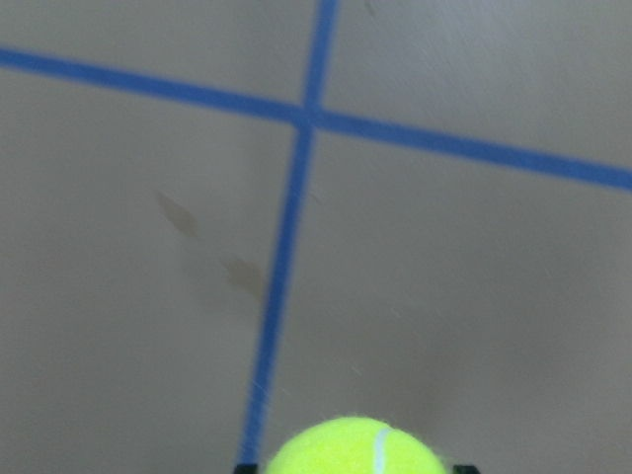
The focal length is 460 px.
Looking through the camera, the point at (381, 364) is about 22.5 cm away.
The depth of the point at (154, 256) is 23.4 cm.
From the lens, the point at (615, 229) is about 21.7 cm away.
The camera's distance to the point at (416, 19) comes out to 22.4 cm.
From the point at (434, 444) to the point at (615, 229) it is 13.6 cm.
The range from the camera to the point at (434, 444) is 22.3 cm.
